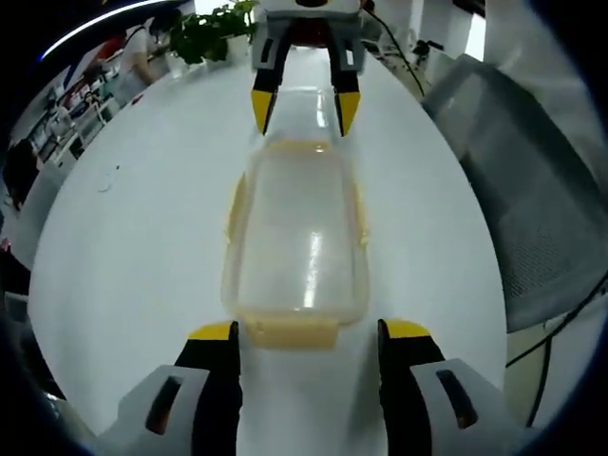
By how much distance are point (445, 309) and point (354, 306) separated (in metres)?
0.083

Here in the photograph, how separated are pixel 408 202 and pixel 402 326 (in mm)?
135

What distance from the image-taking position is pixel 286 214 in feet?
0.597

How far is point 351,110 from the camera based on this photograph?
0.172 meters

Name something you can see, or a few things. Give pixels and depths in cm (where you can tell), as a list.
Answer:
- white table (143, 247): 16.7 cm
- grey mesh chair (532, 190)
- clear plastic container (296, 233)
- potted plant (214, 33)

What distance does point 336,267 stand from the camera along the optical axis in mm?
157

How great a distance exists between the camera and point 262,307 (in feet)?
0.463

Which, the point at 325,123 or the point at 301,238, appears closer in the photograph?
the point at 301,238

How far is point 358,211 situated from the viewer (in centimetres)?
17.8

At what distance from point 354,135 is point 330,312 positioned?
0.710 ft

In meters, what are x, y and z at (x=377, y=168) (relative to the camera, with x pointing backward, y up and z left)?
(-0.211, 0.068, -0.077)

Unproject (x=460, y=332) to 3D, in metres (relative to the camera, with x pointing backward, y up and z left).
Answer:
(-0.122, -0.090, -0.132)

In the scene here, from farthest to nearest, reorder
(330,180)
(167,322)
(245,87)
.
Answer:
1. (245,87)
2. (330,180)
3. (167,322)

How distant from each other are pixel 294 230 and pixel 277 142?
128 mm

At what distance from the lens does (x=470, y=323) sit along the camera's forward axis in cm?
12.4

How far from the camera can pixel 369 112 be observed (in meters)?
0.278

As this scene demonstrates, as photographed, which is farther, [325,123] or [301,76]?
[301,76]

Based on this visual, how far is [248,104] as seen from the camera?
0.989 ft
